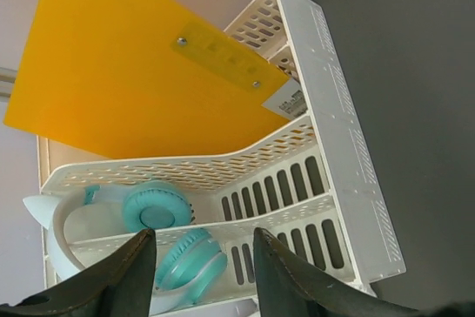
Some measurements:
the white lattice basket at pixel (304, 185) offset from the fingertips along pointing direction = 20.3 cm
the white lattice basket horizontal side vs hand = right
